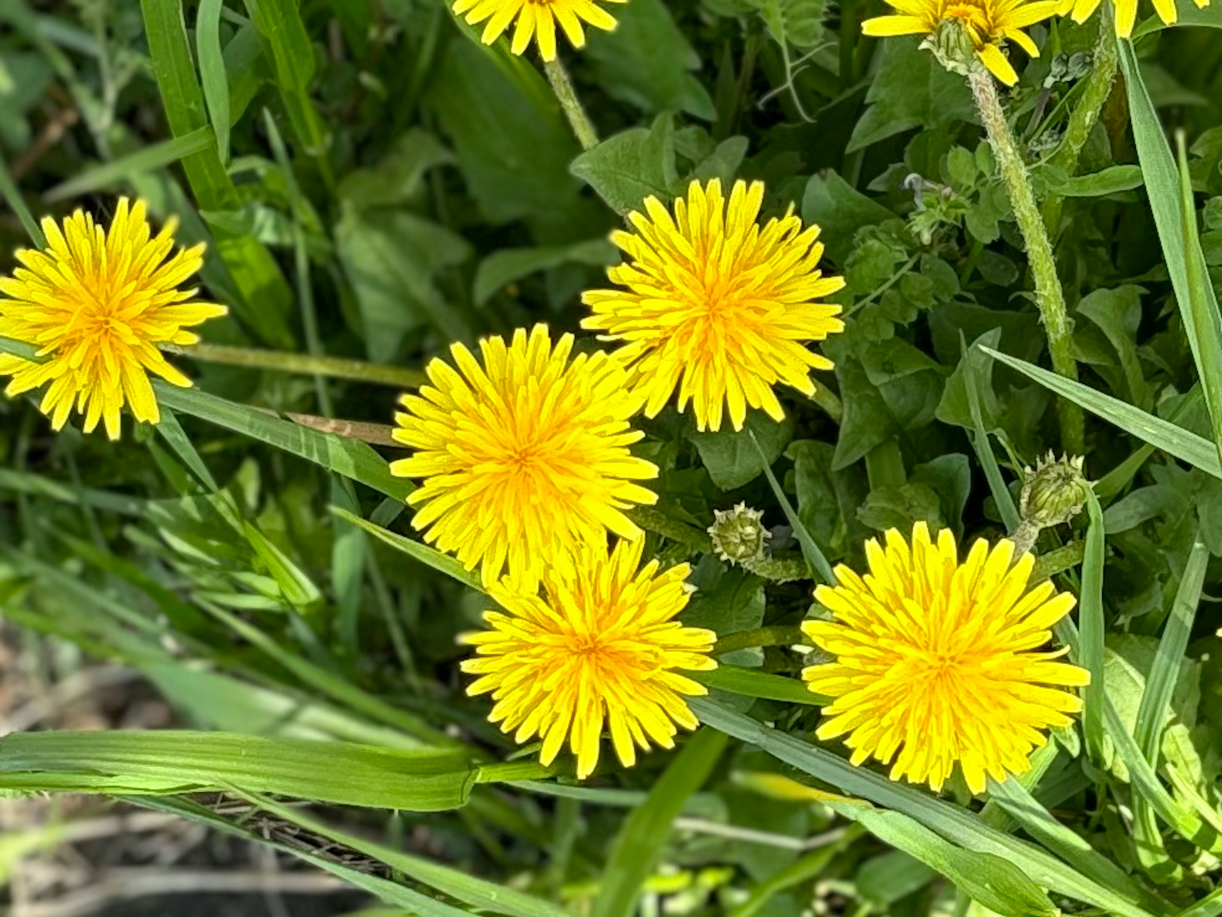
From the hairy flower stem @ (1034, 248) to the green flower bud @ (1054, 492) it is 3.9 cm.
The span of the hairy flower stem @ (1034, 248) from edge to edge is 0.3 cm.
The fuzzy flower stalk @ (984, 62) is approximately 0.3 cm in width.
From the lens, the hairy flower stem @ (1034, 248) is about 28.3 cm away.
